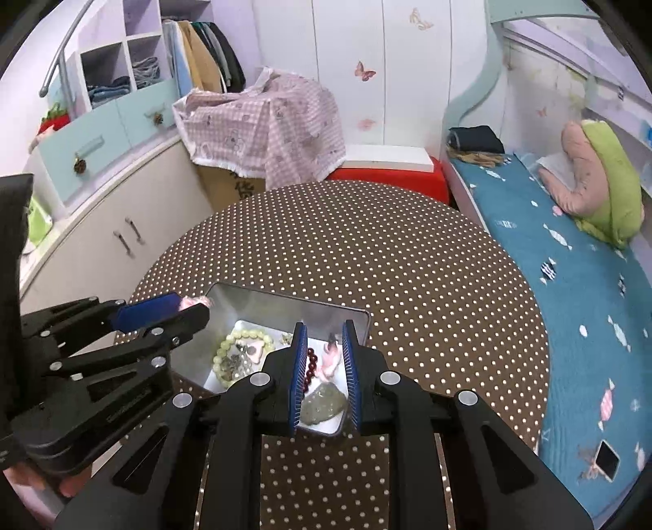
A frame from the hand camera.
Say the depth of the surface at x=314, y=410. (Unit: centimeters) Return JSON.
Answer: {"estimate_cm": 19.0}
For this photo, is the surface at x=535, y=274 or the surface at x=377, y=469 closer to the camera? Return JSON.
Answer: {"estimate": "surface at x=377, y=469"}
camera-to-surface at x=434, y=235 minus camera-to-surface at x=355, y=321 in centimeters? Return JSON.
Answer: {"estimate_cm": 14.2}
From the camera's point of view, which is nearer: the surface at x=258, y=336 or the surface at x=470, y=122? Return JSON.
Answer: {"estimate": "surface at x=258, y=336"}
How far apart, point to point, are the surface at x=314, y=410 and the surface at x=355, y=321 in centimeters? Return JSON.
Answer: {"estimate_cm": 8.5}
